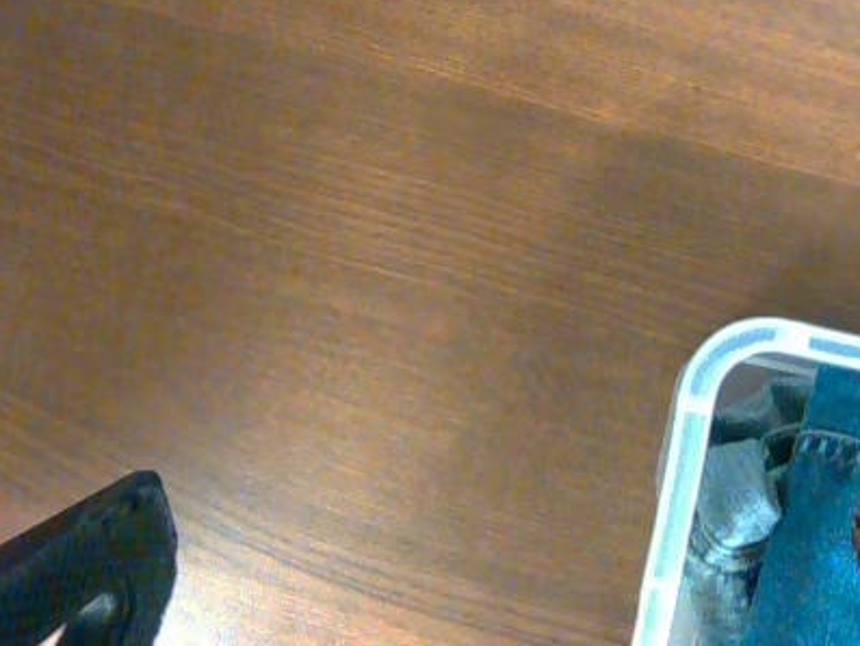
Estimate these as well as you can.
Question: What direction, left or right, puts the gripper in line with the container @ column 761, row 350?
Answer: right

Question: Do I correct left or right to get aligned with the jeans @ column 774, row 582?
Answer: right

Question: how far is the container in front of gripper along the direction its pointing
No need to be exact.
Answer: 115 millimetres

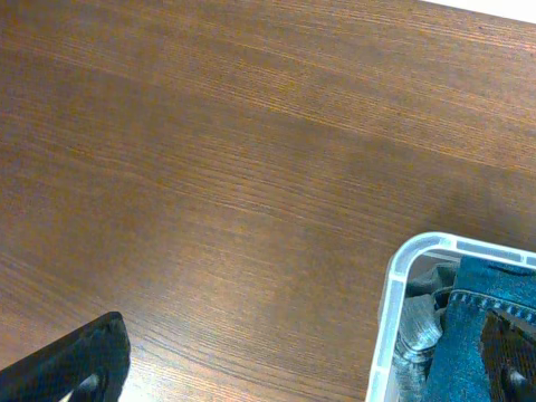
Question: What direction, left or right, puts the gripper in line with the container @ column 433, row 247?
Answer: right

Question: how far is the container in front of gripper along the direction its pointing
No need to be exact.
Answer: 115 millimetres

